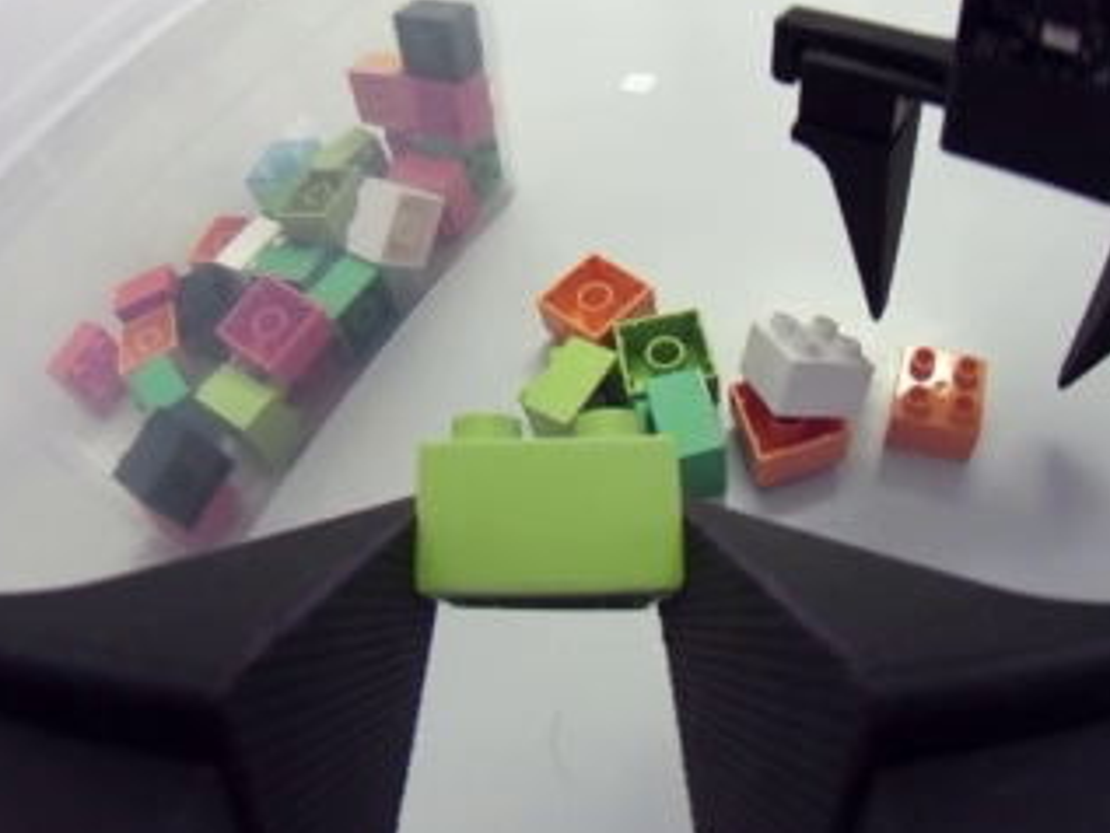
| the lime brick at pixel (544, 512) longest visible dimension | 3 cm |
